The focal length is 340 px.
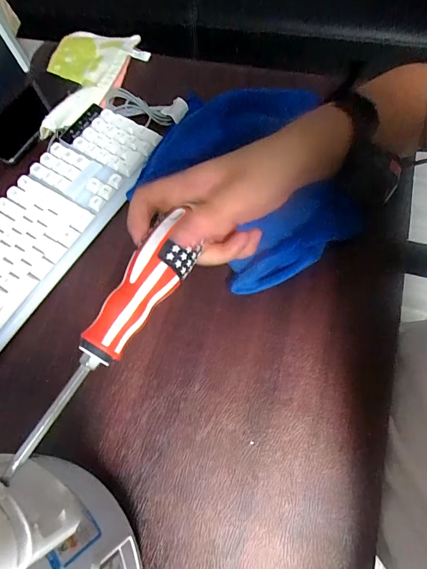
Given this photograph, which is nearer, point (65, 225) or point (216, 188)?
point (216, 188)

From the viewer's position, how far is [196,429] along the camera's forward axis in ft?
1.067

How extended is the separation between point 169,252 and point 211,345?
17.3cm

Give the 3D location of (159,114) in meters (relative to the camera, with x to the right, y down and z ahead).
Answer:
(-0.076, -0.238, 0.477)

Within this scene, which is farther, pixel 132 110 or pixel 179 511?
pixel 132 110

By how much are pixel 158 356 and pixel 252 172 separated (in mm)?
221

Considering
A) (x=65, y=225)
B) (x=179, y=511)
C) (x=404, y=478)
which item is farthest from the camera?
(x=65, y=225)

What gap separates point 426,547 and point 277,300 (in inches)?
8.87

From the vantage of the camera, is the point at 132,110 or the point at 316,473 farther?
the point at 132,110

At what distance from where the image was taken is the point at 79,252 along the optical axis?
15.68 inches

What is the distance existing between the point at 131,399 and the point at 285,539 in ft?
0.604

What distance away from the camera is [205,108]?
1.360 feet

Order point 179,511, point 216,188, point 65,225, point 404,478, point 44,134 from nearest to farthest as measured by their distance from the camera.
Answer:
point 216,188 → point 404,478 → point 179,511 → point 65,225 → point 44,134

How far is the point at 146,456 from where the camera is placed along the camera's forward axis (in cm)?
31.9

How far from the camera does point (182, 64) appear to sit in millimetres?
531

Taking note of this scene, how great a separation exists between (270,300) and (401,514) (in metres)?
0.214

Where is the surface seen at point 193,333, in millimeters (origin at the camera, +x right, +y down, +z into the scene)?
(-22, 52, 360)

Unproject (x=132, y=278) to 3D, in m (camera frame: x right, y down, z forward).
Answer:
(-0.048, -0.004, 0.203)

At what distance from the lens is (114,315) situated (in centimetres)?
19.7

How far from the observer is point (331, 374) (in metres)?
0.335

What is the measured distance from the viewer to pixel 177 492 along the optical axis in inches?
12.05

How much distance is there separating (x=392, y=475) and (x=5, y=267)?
445mm

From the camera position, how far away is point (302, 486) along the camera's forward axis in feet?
0.987
